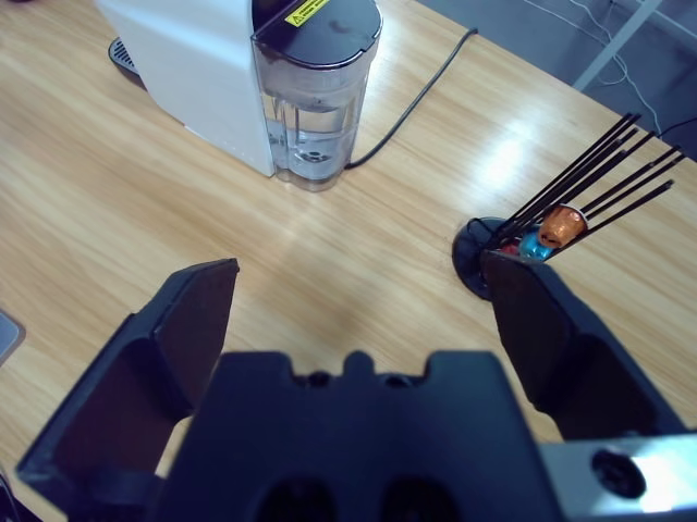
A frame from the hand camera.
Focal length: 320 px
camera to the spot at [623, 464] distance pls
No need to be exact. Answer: 5 cm
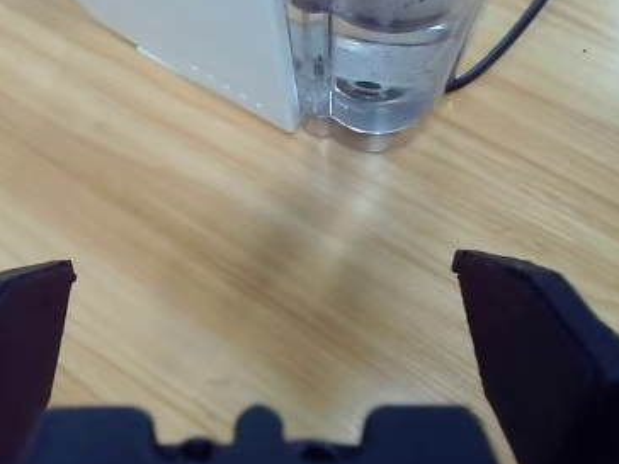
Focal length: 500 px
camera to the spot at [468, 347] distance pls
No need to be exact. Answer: 29 cm
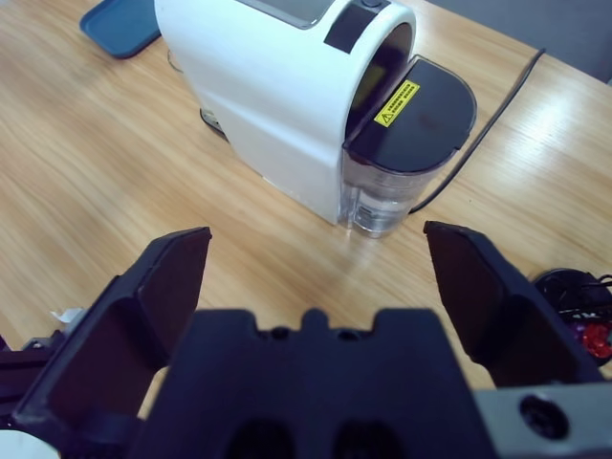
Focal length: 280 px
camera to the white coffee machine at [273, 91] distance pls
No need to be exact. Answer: 21 cm
